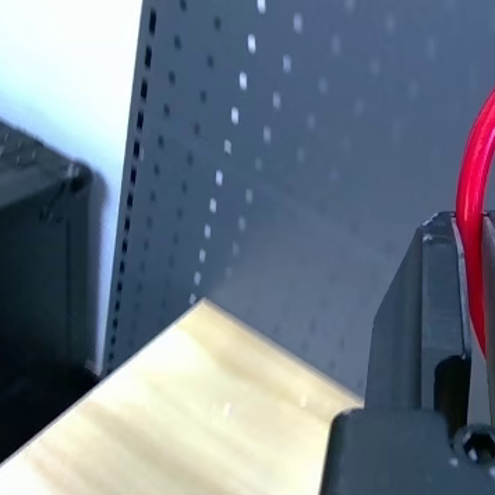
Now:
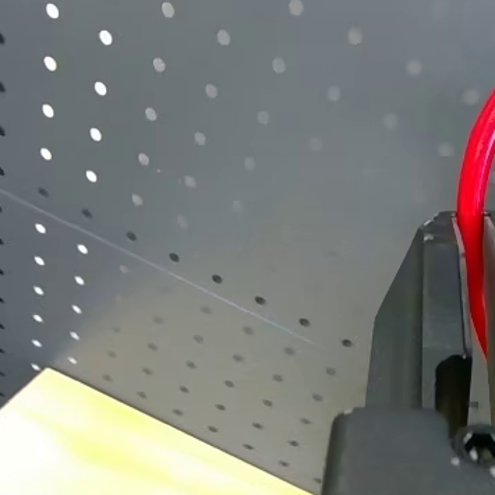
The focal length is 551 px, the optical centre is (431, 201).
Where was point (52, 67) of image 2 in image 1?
[251, 43]
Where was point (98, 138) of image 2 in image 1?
[277, 101]
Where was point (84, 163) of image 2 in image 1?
[263, 121]
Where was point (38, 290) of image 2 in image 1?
[207, 228]
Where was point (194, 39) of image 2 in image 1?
[365, 21]
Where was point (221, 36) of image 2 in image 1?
[387, 18]
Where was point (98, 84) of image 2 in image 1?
[284, 56]
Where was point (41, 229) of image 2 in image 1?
[219, 176]
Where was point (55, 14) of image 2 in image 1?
[260, 1]
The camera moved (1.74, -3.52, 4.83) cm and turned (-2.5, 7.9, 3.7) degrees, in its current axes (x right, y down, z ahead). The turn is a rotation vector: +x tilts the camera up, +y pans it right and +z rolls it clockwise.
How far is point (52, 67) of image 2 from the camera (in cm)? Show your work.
Same point in image 1: (251, 43)
Lens distortion: small
Corrected for the turn = (251, 43) rotated by (2.5, -7.9, -3.7) degrees = (148, 22)
Parallax in x = 148 − 52 = 96 px
Pixels from centre = 148 − 431 = -283 px
Depth = (focal length × move right − pixels from centre × move ahead) ÷ parallax = (551 × 1.74 − (-283) × 4.83) ÷ 96 = (958.74 − (-1366.89)) ÷ 96 = 2325.63 ÷ 96 = 24.2 cm
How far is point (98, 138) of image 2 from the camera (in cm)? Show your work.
Same point in image 1: (277, 101)
Lens distortion: small
Corrected for the turn = (277, 101) rotated by (2.5, -7.9, -3.7) degrees = (182, 83)
Parallax in x = 182 − 98 = 84 px
Pixels from centre = 182 − 431 = -249 px
Depth = (focal length × move right − pixels from centre × move ahead) ÷ parallax = (551 × 1.74 − (-249) × 4.83) ÷ 84 = (958.74 − (-1202.67)) ÷ 84 = 2161.41 ÷ 84 = 25.7 cm
